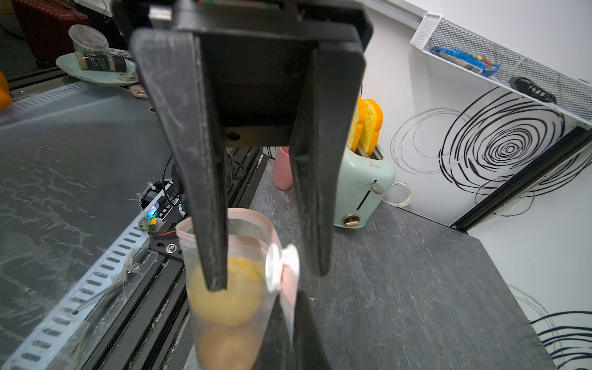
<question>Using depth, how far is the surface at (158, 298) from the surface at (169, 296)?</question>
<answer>1.4 cm</answer>
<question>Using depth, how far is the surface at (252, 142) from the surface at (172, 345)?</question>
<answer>29.3 cm</answer>
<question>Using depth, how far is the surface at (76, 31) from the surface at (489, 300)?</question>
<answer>123.7 cm</answer>
